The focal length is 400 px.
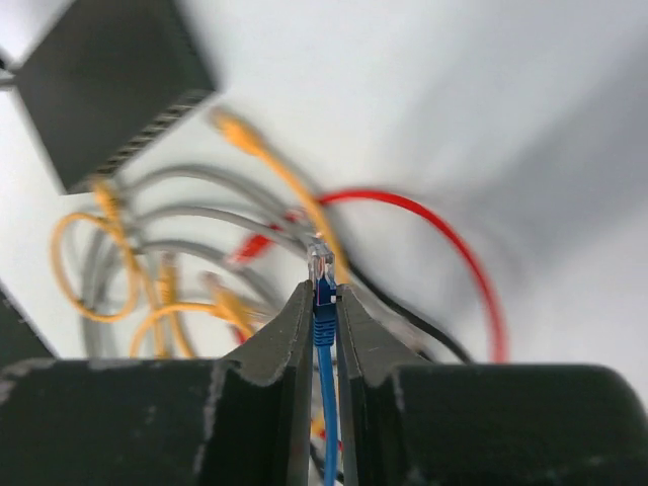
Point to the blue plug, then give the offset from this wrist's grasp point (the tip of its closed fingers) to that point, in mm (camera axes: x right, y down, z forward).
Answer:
(321,269), offset (-1, -9, -17)

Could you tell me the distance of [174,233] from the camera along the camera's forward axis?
1.008 ft

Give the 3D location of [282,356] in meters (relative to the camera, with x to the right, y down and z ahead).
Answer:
(-0.009, 0.023, 0.080)

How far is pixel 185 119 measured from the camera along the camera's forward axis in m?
0.28

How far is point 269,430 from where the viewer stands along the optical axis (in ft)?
0.18

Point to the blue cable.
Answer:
[329,435]

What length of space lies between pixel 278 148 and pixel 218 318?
5.63 inches

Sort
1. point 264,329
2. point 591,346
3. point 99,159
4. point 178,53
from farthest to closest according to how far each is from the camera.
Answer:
1. point 99,159
2. point 178,53
3. point 591,346
4. point 264,329

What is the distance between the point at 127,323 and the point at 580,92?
0.38 m

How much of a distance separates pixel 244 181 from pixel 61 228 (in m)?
0.21

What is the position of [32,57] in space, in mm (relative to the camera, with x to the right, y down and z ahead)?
(-221, -141, 293)

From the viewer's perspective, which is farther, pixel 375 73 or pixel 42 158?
pixel 42 158

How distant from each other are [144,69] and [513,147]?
229 millimetres

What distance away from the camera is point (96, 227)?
34.3cm

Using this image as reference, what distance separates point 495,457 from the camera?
0.03m

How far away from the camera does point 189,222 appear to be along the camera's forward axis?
0.30 meters

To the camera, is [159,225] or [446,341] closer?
[446,341]

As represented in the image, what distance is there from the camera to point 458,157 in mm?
211

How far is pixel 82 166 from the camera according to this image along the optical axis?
297mm
